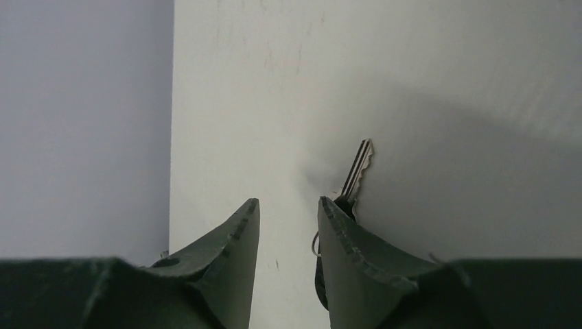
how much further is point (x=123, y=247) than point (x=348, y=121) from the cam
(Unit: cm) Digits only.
39.8
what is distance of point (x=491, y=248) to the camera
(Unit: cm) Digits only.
9.1
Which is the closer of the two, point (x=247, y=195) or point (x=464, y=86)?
point (x=464, y=86)
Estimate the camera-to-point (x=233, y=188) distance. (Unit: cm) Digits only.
24.3
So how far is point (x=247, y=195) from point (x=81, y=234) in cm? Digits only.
39.9
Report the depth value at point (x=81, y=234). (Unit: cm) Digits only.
46.9
